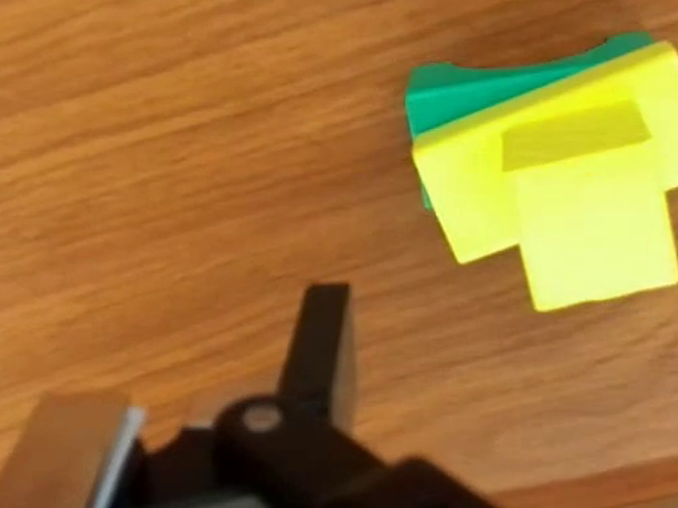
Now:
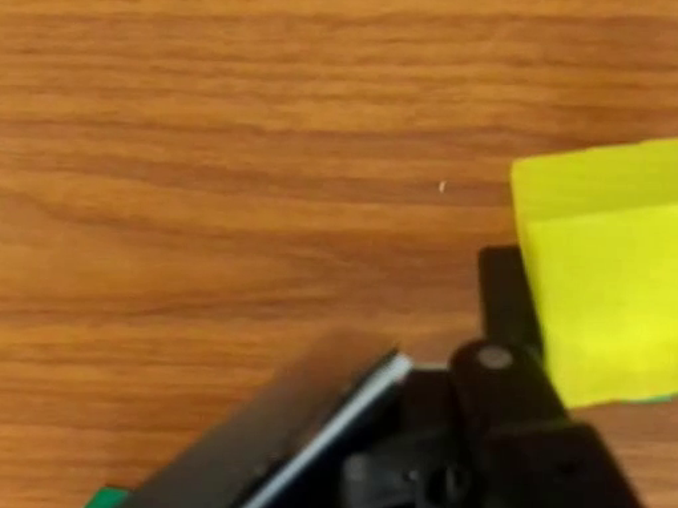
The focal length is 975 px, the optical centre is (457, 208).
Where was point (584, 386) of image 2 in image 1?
moved
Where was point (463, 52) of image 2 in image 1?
out of view
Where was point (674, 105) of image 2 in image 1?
out of view
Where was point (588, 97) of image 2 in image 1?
out of view
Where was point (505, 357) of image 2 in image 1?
on the gripper
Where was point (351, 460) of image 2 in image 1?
on the gripper
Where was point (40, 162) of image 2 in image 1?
out of view
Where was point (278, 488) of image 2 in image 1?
on the gripper
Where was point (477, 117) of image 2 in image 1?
out of view
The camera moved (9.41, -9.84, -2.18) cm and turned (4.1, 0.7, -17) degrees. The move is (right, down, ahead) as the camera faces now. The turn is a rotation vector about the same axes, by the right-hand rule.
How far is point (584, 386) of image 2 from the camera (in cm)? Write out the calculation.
In image 1: it moved, so can't triangulate
Estimated depth ≈ 14.7 cm
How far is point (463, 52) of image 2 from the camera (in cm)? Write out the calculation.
In image 1: out of view, so can't triangulate
Estimated depth ≈ 23.6 cm
